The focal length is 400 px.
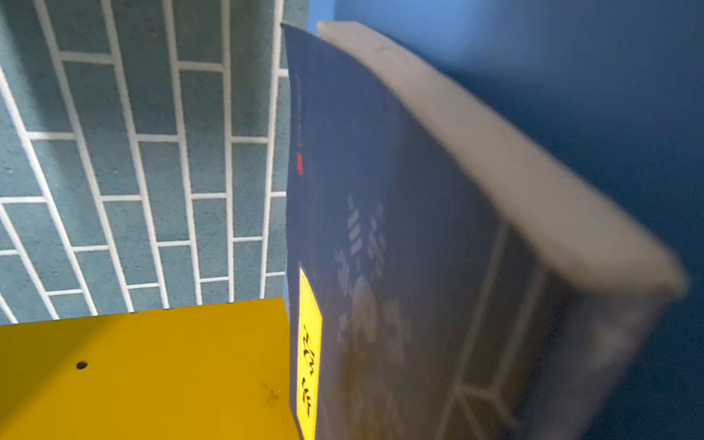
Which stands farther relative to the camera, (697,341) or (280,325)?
(280,325)

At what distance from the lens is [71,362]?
0.23 m

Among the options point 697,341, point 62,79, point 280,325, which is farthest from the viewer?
point 62,79

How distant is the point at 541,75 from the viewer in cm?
6.7

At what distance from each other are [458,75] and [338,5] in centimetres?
8.3

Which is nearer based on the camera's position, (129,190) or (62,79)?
(62,79)

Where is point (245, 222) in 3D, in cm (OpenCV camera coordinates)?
(-12.3, 0.5, 46.4)

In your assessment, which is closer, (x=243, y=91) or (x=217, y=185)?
(x=243, y=91)

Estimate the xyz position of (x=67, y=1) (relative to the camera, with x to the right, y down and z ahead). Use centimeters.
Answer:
(-20.0, -14.1, 29.6)

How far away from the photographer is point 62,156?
14.04 inches

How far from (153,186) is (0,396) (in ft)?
0.75

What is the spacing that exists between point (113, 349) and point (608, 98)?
27.3cm

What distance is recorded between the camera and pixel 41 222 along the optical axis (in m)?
0.39

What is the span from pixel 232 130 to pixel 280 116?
1.86 inches

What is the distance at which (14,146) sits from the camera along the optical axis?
1.114 ft

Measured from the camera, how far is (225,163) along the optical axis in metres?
0.41

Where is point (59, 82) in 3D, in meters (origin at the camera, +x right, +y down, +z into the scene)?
(-0.230, -0.099, 0.323)

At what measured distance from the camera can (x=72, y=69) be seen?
32.0cm

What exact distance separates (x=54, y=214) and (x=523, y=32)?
44.9 centimetres

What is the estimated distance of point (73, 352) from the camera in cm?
23.2

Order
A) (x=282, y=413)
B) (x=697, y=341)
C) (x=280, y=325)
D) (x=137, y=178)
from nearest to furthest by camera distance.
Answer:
1. (x=697, y=341)
2. (x=282, y=413)
3. (x=280, y=325)
4. (x=137, y=178)

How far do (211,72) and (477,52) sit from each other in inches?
12.55

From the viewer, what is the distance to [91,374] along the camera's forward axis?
22.4 centimetres
